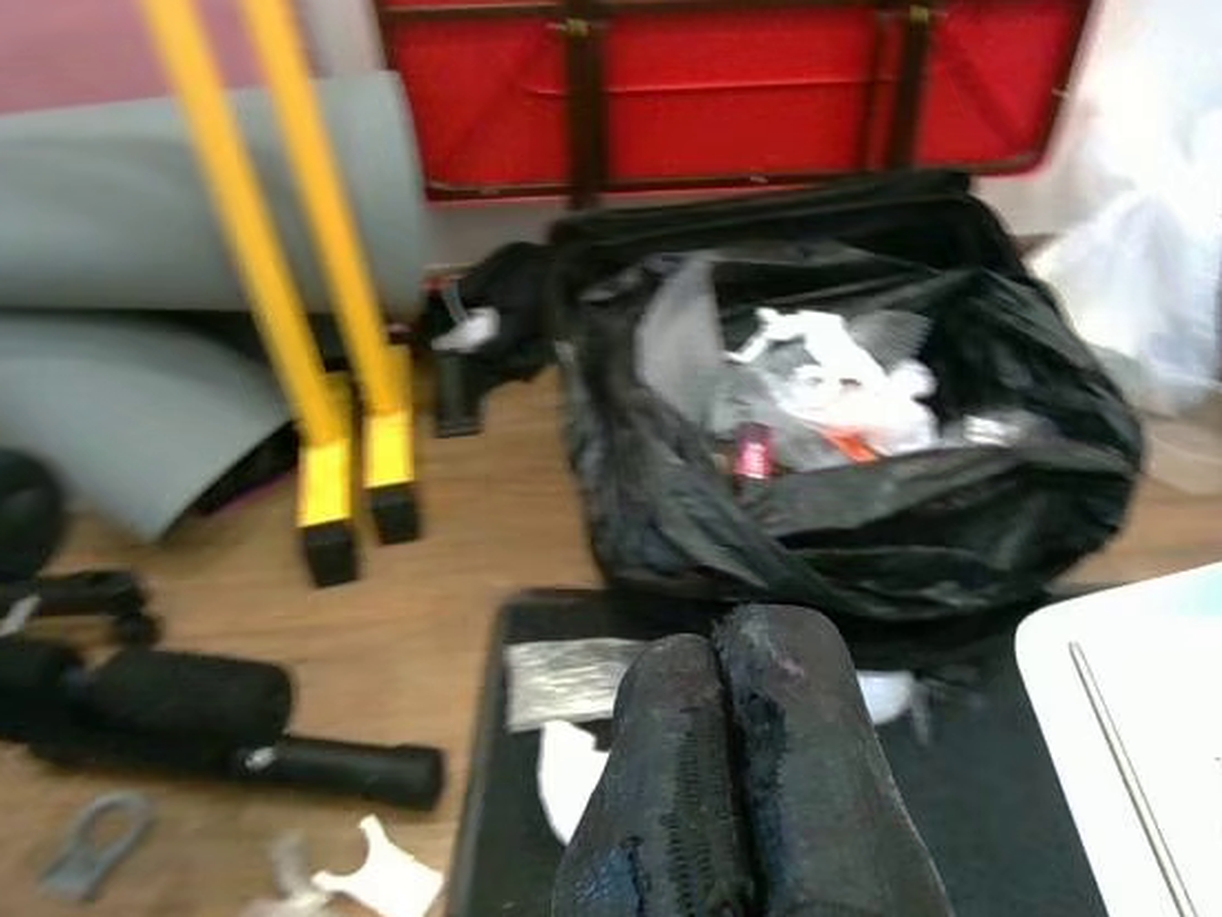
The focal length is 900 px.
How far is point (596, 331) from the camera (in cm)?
83.9
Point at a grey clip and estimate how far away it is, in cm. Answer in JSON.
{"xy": [83, 862], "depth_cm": 75.2}
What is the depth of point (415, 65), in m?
1.053
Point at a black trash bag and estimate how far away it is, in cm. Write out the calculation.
Position in the image: (950, 530)
Edges: (567, 442), (1103, 372)
Apparent size = sqrt((1103 - 567)**2 + (442 - 372)**2) = 541 px
True size ~ 48.5 cm
Distance from the camera = focal length * true size / apparent size = 900 * 48.5 / 541 = 80.7 cm
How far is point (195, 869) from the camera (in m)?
0.749
